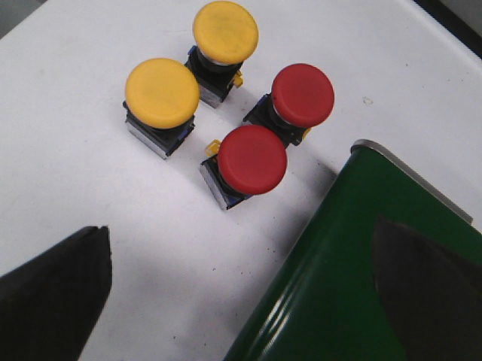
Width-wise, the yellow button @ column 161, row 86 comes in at 3.7 cm.
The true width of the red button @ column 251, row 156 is 3.8 cm.
